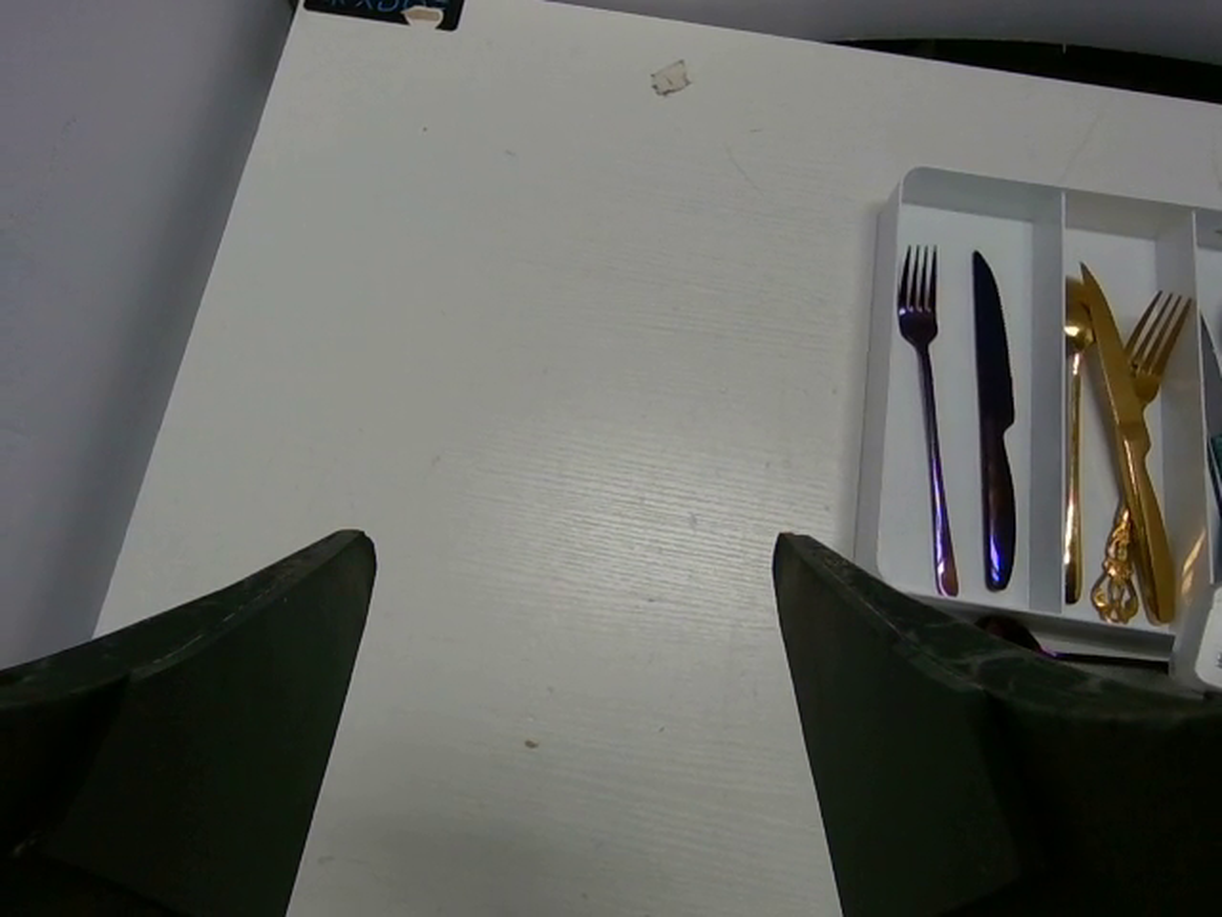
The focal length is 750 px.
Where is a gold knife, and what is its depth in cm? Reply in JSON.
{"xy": [1156, 572], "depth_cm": 42.3}
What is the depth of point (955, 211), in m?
0.487
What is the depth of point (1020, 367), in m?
0.460
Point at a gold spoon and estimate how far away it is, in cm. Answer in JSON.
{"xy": [1079, 335], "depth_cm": 45.7}
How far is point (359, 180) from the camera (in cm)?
49.1
